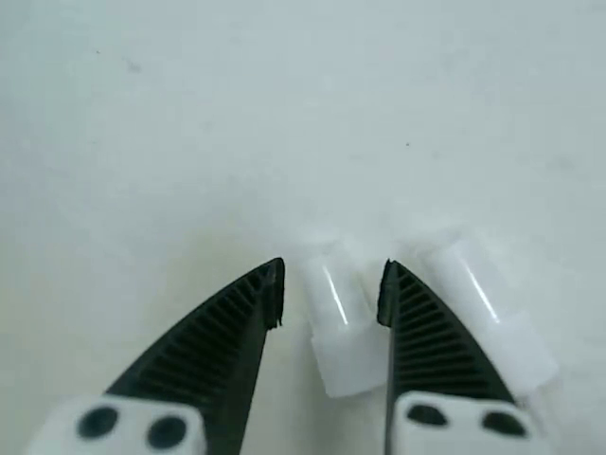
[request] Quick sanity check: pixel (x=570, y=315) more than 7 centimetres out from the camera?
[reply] Yes.
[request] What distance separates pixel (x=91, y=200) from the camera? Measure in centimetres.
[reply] 21.9 centimetres.
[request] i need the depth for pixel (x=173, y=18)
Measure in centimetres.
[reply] Somewhere near 20.3 centimetres.
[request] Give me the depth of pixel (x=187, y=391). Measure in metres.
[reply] Pixel (x=187, y=391) sits about 0.088 metres away.
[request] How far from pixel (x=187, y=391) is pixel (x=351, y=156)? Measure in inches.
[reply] Best guess: 4.4 inches.
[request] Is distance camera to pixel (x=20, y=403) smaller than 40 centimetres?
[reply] Yes.
